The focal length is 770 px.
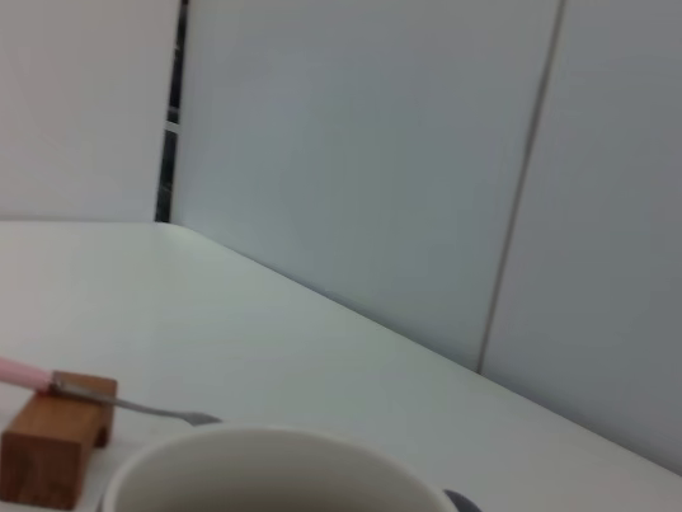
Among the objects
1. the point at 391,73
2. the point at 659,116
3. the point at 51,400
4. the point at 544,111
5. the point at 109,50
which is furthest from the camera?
the point at 109,50

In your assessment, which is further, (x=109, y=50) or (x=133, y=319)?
(x=109, y=50)

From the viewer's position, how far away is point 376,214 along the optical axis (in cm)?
60.7

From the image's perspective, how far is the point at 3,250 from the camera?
61.1 cm

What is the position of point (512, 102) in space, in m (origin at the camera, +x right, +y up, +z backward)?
(0.113, 0.101, -0.514)

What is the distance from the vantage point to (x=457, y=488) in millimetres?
376

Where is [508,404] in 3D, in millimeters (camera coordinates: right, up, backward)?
(108, -96, -497)

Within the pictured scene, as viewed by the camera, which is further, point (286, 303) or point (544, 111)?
point (286, 303)

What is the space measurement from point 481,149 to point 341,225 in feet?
0.494

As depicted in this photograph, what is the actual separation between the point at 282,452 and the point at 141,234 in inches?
22.93

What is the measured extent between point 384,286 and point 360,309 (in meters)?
0.034

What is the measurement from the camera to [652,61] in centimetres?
44.6

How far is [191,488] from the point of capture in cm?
18.7

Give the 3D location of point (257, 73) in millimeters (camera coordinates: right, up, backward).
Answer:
(-76, 167, -706)

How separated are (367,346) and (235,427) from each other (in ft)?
1.195

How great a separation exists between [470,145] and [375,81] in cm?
10.6

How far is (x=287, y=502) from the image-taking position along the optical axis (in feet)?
0.649

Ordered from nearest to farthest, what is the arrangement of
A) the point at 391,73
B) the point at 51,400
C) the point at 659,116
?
the point at 51,400 → the point at 659,116 → the point at 391,73

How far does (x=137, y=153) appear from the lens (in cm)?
76.6

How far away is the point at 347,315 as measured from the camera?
61.9cm

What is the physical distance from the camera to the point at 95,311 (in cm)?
51.9

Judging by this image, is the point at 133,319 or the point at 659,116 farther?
the point at 133,319

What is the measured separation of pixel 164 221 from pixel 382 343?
356 mm
